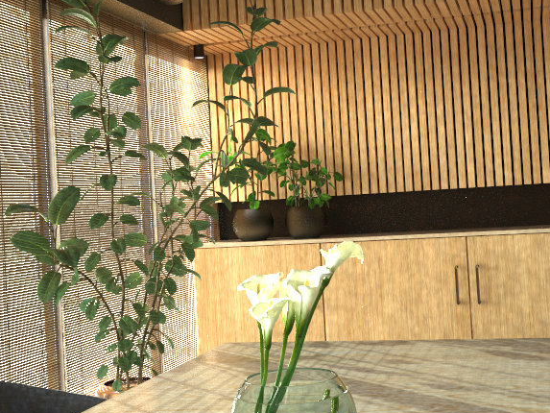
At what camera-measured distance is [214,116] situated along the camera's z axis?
8.20m

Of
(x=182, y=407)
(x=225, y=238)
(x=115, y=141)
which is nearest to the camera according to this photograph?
(x=182, y=407)

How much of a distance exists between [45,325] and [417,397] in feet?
10.6

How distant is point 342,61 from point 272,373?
238 inches

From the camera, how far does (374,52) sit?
773 centimetres

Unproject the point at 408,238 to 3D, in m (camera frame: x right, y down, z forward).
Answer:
(1.12, 0.27, 7.09)

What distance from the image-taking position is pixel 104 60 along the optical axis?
4953 millimetres

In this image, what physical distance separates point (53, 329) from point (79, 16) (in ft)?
6.74

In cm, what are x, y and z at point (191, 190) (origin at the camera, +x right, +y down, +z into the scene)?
(-60, -11, 611)

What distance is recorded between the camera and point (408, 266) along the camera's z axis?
7072mm

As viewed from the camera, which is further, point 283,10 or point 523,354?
point 283,10

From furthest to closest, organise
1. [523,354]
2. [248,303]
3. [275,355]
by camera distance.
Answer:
[248,303]
[275,355]
[523,354]

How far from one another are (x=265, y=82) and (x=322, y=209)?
1395mm

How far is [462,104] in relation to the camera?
25.3 feet

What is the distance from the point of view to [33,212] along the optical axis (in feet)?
17.3

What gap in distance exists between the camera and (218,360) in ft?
11.9

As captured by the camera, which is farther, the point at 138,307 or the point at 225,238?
the point at 225,238

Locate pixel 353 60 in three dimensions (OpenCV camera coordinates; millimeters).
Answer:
(731, -1358, 7850)

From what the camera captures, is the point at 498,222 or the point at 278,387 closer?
the point at 278,387

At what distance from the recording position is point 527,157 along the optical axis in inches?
290

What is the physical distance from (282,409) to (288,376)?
8cm

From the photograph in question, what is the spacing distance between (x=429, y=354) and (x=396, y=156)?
4.40 m

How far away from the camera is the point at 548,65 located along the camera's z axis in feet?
23.9
